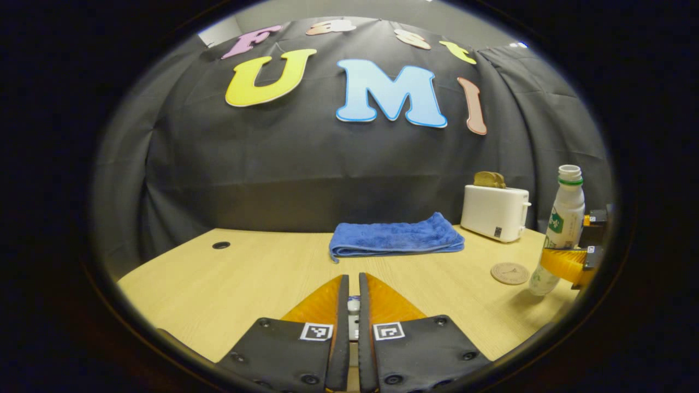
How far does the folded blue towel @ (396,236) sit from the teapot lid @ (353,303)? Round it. ~39 centimeters.
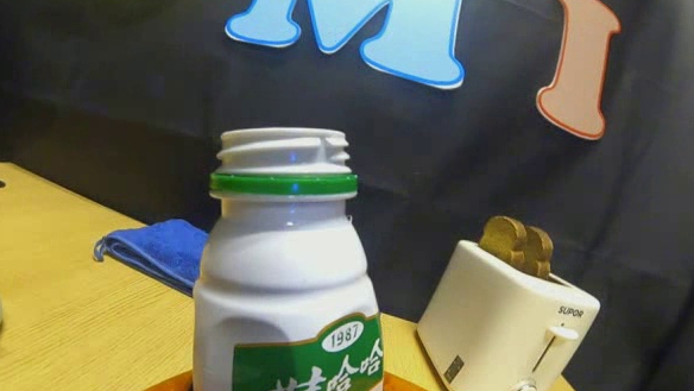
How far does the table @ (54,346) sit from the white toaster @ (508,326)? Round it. ~36 centimeters.
